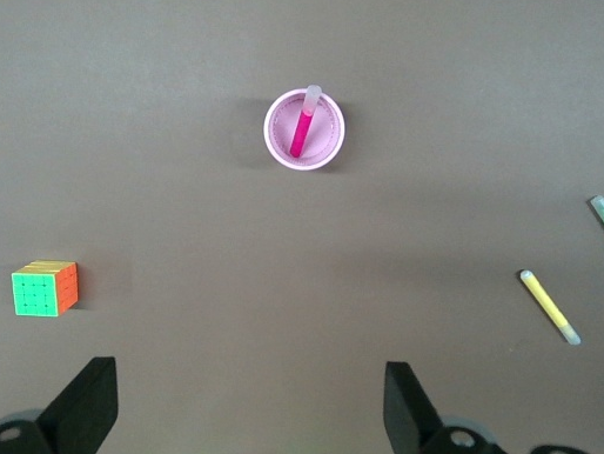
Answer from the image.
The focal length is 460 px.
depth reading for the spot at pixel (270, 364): 67.4 cm
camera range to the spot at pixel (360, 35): 57.3 cm
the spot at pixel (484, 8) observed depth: 56.6 cm
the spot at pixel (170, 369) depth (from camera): 67.7 cm
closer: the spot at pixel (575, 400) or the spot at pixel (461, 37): The spot at pixel (461, 37)
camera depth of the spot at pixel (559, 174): 61.3 cm
